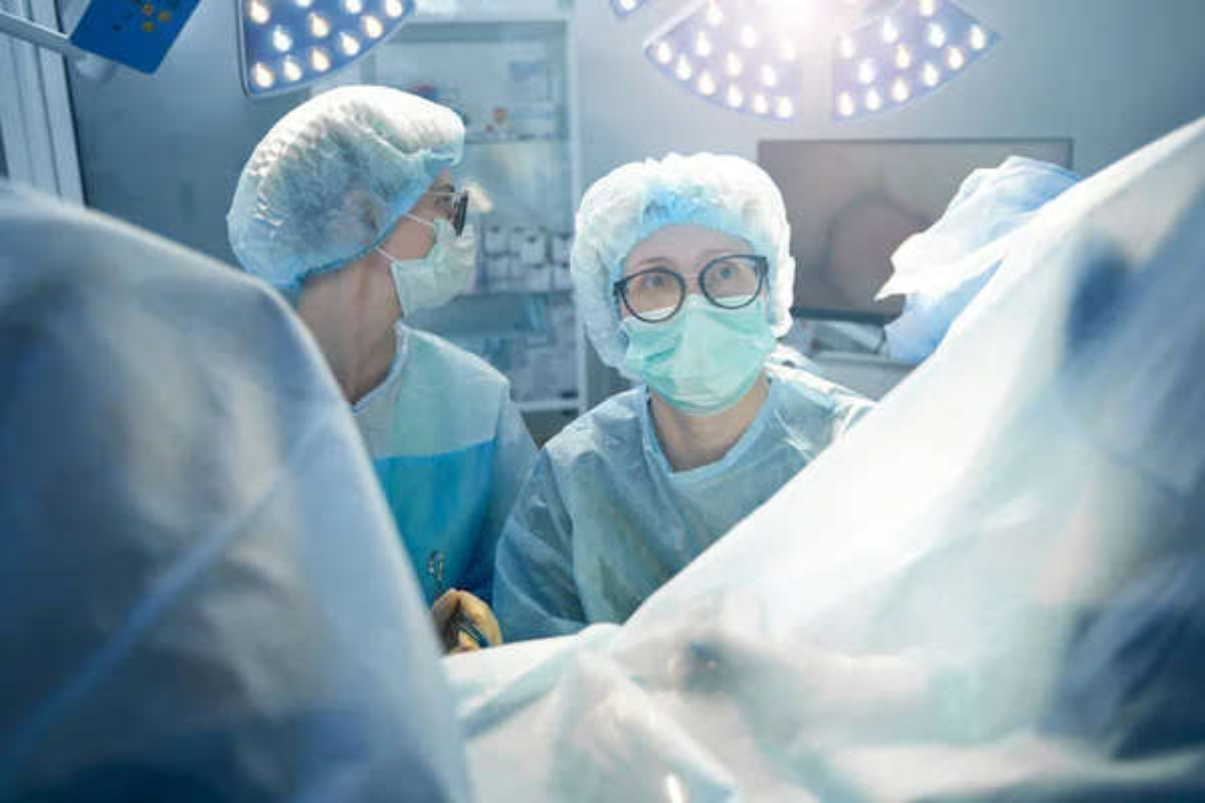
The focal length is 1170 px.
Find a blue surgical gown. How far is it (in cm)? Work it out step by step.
Location: (643, 504)
Opposite edges: (495, 597), (852, 392)
Span in pixels = √((852 - 495)² + (597 - 392)²) = 412 px
True span ≈ 37.0 cm
Depth = focal length × true span / span in pixels = 1170 × 37.0 / 412 = 105.1 cm
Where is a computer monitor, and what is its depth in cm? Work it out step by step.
Location: (874, 207)
Opposite edges: (794, 255), (1067, 139)
Span in pixels = √((1067 - 794)² + (255 - 139)²) = 297 px
True span ≈ 49.4 cm
Depth = focal length × true span / span in pixels = 1170 × 49.4 / 297 = 194.6 cm
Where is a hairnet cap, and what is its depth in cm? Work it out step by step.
Location: (338, 179)
Opposite edges: (235, 255), (438, 105)
Span in pixels = √((438 - 235)² + (255 - 105)²) = 252 px
True span ≈ 25.3 cm
Depth = focal length × true span / span in pixels = 1170 × 25.3 / 252 = 117.5 cm
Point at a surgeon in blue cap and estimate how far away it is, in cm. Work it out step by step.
Location: (356, 296)
Opposite edges: (320, 95), (493, 641)
Span in pixels = √((493 - 320)² + (641 - 95)²) = 573 px
True span ≈ 58.5 cm
Depth = focal length × true span / span in pixels = 1170 × 58.5 / 573 = 119.5 cm
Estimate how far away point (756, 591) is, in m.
0.633
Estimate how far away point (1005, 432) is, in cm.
59.8
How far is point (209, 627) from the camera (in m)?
0.504
